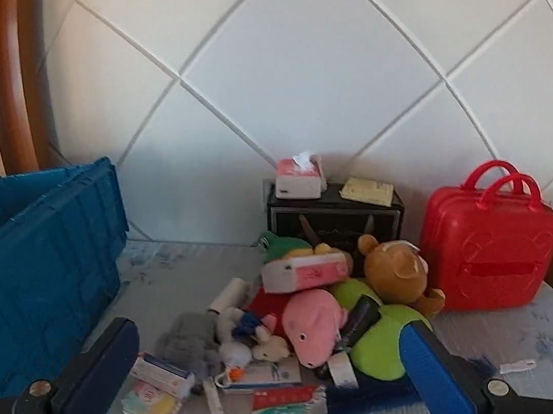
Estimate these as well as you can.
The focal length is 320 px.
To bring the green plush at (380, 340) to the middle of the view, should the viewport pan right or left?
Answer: Right.
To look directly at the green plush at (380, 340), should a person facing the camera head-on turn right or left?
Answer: Left.
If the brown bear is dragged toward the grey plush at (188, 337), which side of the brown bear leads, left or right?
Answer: Left.
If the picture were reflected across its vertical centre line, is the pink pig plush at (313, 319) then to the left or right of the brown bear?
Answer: Right.
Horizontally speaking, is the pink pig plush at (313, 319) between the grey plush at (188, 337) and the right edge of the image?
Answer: Yes.
